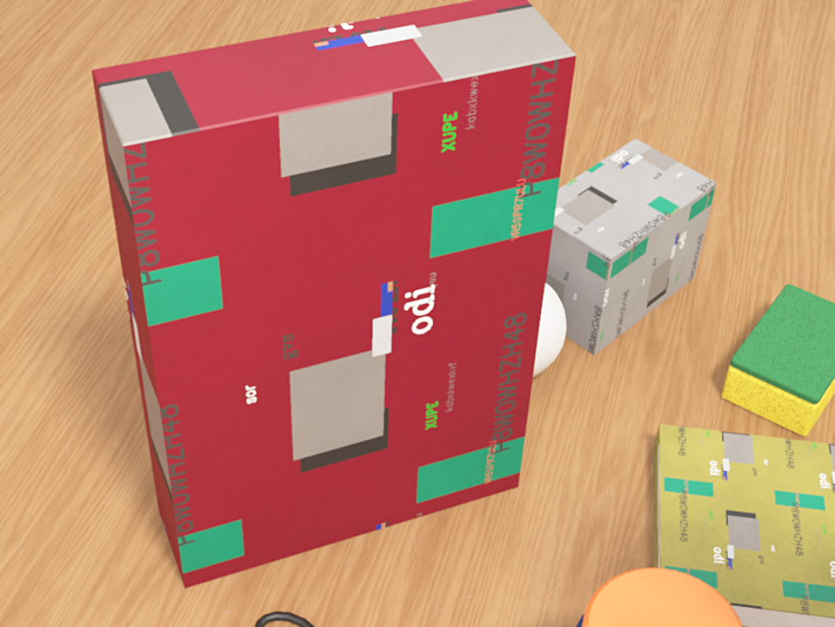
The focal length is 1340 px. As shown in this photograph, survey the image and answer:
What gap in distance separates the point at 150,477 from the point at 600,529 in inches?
9.95

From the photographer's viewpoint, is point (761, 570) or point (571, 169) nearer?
point (761, 570)

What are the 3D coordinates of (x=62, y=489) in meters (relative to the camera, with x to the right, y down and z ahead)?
(-0.198, 0.098, 0.748)

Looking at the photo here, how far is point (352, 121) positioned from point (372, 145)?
17 millimetres

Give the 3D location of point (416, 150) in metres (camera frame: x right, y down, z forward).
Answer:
(-0.001, -0.069, 0.566)

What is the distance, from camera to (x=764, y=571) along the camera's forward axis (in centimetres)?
69.9

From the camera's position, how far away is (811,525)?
72.2cm

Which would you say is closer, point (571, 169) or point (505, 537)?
point (505, 537)

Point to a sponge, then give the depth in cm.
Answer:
(787, 361), 79.4 cm

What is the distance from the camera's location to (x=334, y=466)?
2.242 feet

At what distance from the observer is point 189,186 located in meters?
0.533

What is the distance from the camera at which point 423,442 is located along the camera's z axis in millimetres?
699

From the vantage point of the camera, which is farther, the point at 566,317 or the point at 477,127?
the point at 566,317

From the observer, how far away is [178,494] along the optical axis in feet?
2.136

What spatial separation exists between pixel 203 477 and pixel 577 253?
10.89 inches

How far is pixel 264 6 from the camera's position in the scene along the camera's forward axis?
1.132m

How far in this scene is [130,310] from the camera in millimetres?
627

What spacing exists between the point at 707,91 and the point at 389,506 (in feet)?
1.647
